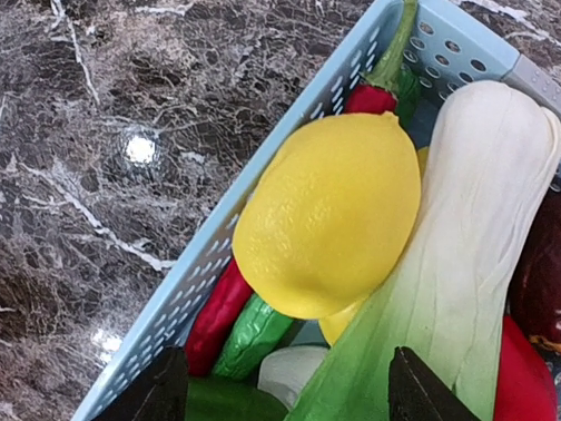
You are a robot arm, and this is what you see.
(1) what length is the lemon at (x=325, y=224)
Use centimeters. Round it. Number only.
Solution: 8
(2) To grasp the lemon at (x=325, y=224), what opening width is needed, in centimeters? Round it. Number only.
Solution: 6
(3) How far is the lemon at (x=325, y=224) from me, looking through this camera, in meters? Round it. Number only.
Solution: 0.12
